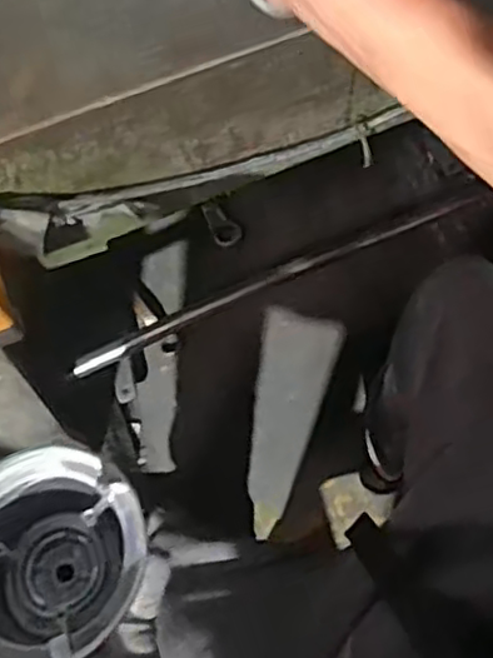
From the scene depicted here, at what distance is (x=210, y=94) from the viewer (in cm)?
48.6

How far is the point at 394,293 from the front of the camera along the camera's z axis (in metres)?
1.079

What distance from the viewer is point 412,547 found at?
22.10 inches

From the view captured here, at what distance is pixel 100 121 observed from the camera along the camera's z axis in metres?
0.474

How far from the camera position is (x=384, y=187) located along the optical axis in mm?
1131

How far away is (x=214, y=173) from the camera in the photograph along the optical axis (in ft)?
1.907

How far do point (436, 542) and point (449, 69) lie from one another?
353mm

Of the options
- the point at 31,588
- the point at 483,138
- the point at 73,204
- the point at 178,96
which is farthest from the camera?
the point at 73,204

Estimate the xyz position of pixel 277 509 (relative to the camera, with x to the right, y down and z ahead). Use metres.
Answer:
(0.047, 0.250, 1.129)

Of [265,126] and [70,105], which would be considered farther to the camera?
[265,126]

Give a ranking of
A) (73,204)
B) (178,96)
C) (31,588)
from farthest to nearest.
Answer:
(73,204)
(178,96)
(31,588)

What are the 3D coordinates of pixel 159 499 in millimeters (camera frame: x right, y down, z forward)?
(-120, 233, 1129)

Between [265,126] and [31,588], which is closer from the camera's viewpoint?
[31,588]

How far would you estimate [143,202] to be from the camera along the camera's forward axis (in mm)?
574

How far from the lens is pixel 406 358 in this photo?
75.6 cm

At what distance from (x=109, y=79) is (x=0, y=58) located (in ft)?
0.231

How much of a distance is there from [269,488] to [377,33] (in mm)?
873

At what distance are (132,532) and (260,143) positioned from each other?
31.1 cm

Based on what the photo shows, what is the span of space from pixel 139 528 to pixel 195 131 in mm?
273

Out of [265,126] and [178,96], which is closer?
[178,96]

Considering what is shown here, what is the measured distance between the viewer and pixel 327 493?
3.703 ft

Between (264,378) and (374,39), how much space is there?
85.2 centimetres

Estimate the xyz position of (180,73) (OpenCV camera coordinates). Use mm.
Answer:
(-41, -160, 453)
